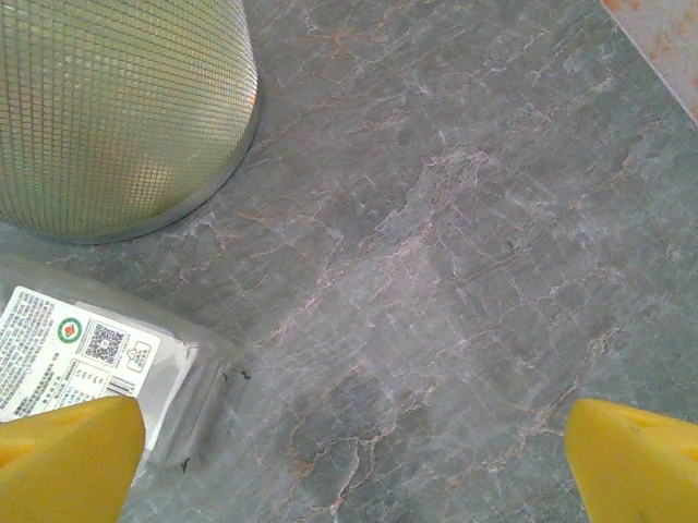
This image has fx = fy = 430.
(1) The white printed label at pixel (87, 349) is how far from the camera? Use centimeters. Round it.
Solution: around 21 cm
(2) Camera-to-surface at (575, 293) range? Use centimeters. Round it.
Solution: around 27 cm
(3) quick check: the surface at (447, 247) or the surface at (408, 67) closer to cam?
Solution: the surface at (447, 247)
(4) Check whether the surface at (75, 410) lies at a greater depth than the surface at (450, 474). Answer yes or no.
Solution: no
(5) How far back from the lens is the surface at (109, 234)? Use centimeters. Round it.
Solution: around 26 cm
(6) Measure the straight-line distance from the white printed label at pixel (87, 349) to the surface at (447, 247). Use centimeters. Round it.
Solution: around 21 cm
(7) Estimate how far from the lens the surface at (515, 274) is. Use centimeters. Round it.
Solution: around 27 cm
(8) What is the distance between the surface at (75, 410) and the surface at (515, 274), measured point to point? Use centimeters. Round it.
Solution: around 25 cm
